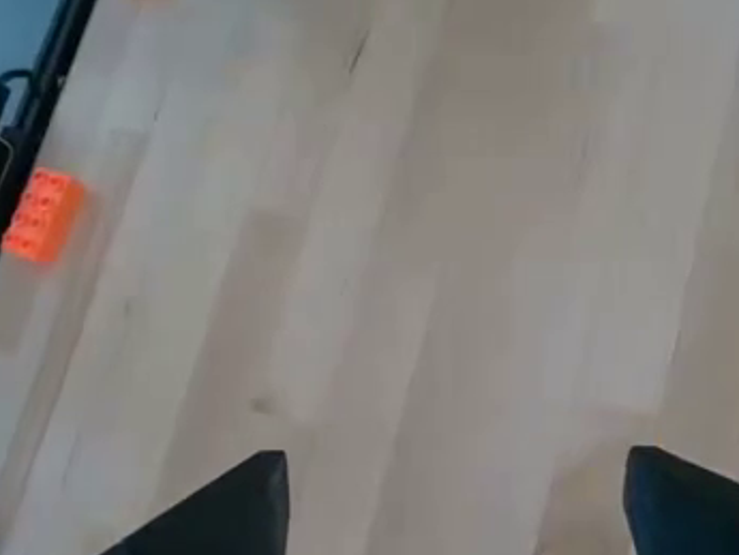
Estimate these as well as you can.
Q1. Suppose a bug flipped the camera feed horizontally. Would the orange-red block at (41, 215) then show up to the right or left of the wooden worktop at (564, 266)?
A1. Right

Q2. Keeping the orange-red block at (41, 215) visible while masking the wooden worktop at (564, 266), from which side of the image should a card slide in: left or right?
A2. Right

